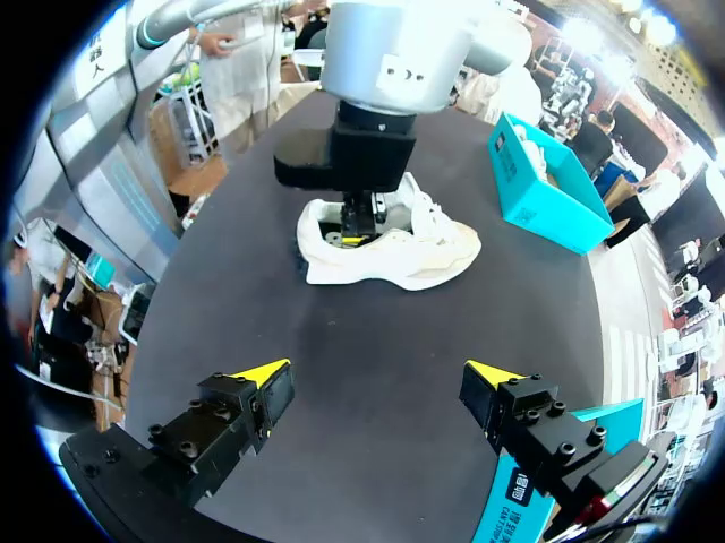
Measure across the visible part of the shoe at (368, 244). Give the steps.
Physical size ≈ 21.1 cm
Edges: (308, 263), (450, 220)
Size in pixels = √((450 - 308)² + (263 - 220)²) = 148 px
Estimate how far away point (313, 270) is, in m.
0.330
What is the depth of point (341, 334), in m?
0.326
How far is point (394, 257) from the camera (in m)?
0.302
